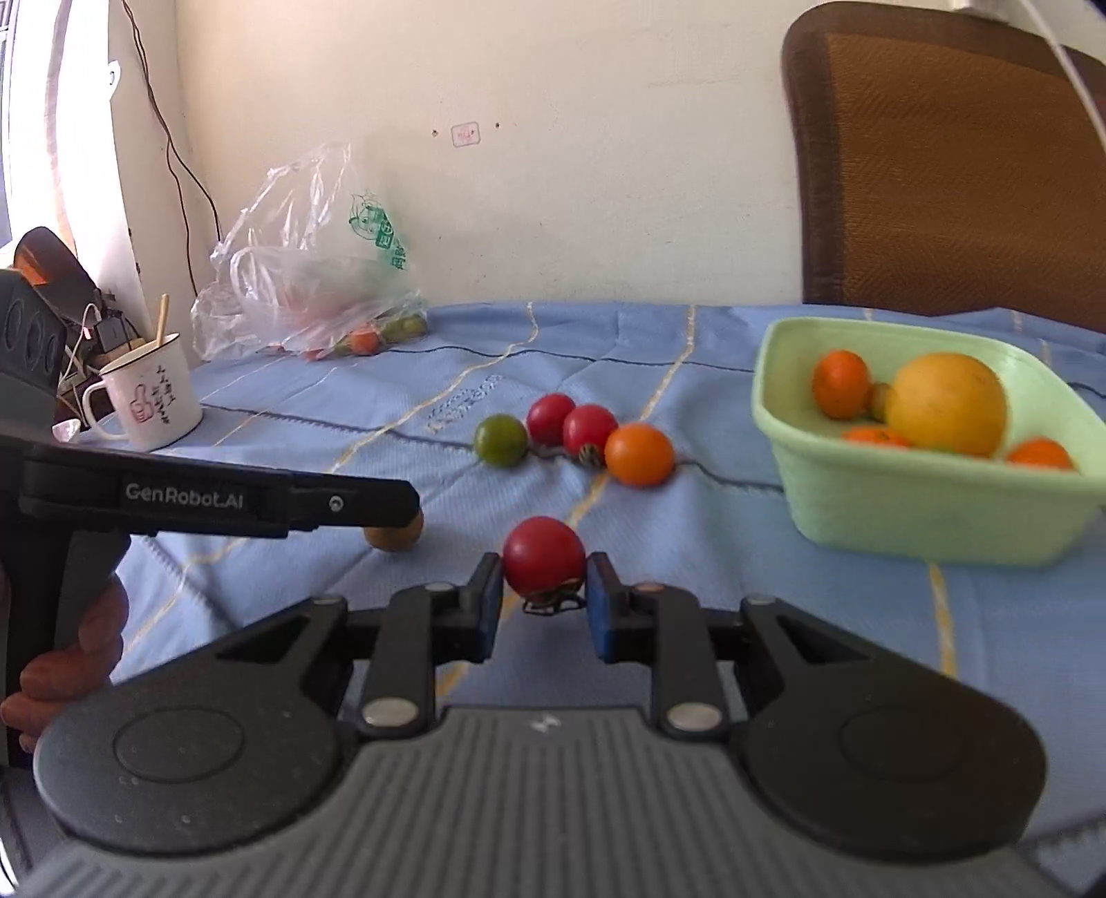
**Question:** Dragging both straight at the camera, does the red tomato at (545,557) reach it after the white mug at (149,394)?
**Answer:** no

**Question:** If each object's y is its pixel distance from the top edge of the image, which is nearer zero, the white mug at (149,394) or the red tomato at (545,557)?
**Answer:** the white mug

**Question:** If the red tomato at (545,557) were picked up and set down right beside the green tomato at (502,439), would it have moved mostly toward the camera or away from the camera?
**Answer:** away from the camera

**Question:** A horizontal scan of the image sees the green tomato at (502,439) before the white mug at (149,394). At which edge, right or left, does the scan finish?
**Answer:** left

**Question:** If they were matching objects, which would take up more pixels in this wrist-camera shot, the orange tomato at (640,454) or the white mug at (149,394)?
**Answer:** the orange tomato

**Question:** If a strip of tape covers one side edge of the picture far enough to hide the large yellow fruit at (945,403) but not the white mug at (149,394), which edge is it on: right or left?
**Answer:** right

